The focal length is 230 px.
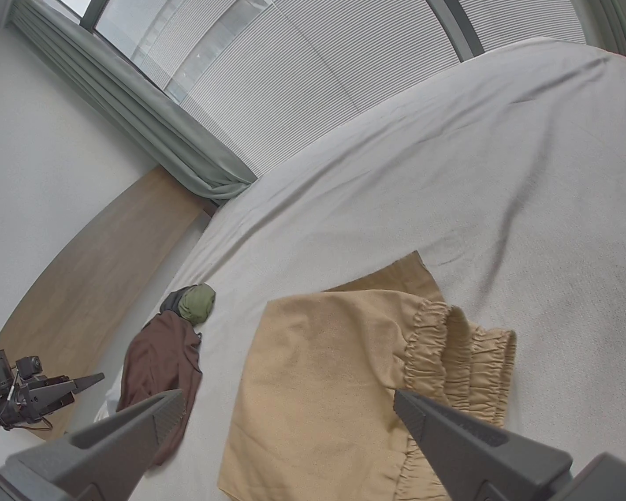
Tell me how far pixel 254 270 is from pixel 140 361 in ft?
1.19

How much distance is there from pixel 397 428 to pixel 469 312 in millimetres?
112

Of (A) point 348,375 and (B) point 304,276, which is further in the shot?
(B) point 304,276

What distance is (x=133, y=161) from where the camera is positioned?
1053 millimetres

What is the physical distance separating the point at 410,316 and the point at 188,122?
1386mm

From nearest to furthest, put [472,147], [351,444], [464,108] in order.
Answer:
[351,444], [472,147], [464,108]

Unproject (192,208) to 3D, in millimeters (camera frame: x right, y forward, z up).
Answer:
(-705, 1244, 264)

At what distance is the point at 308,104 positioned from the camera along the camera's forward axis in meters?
1.07

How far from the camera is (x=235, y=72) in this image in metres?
0.99

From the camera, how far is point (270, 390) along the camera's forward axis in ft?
0.63

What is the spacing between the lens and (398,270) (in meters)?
0.23

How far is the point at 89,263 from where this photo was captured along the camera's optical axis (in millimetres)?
696

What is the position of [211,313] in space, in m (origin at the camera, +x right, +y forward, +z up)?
(-0.226, 0.468, -0.138)

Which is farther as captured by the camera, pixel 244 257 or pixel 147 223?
pixel 147 223

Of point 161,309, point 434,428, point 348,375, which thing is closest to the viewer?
point 434,428

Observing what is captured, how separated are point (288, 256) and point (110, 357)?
2.884 ft

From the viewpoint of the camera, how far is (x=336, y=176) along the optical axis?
552 mm

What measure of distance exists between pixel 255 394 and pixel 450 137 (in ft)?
1.65

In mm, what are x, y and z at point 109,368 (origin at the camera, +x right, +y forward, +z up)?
(-794, 612, -444)

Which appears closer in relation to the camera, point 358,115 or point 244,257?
point 244,257

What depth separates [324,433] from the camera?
14.4 centimetres

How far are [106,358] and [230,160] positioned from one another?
117.2 centimetres

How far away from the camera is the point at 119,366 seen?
0.65 m
